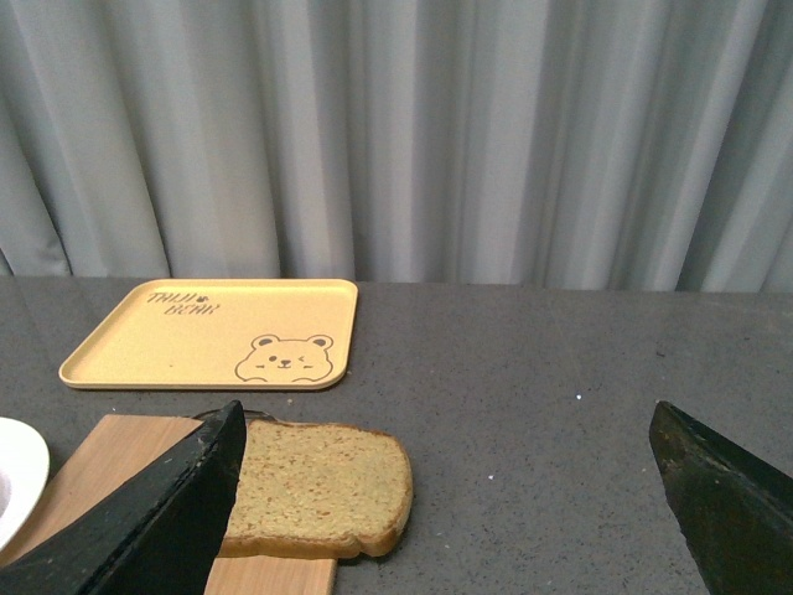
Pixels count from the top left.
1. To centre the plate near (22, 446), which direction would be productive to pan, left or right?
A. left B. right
A.
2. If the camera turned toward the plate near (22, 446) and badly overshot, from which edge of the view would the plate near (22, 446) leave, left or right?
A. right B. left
A.
